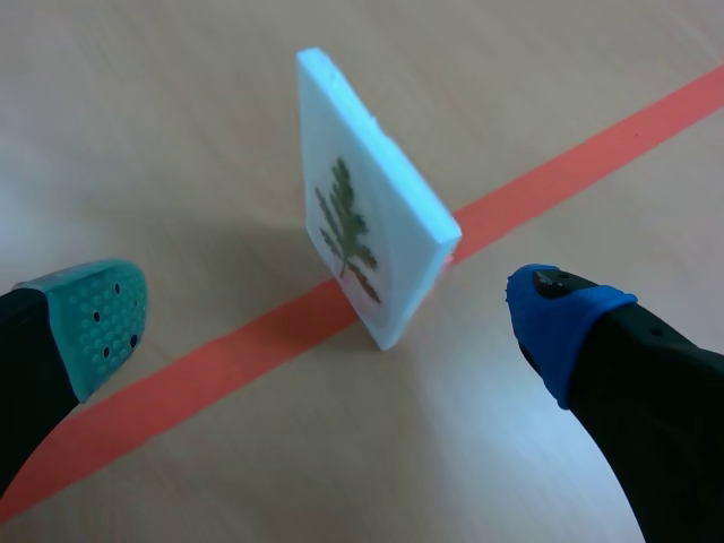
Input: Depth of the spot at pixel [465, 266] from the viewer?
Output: 18.7 centimeters.
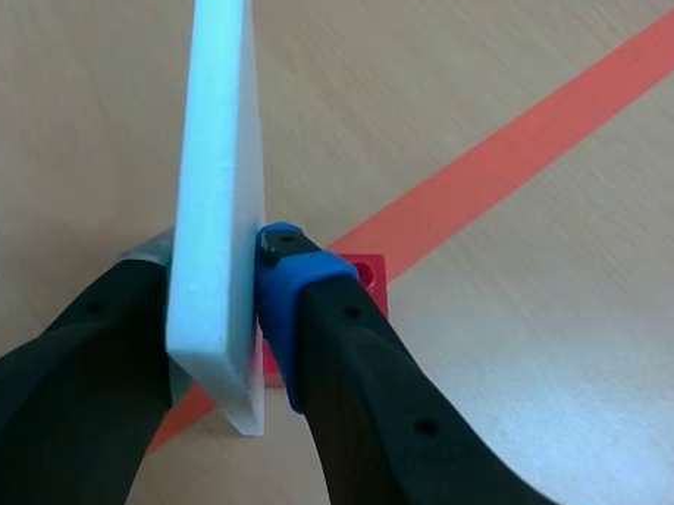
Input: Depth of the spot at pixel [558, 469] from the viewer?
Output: 17.0 centimeters.
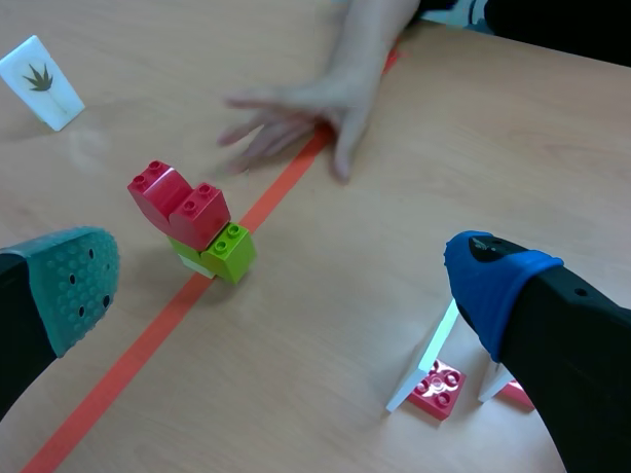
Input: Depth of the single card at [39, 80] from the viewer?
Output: 43.8 centimeters.
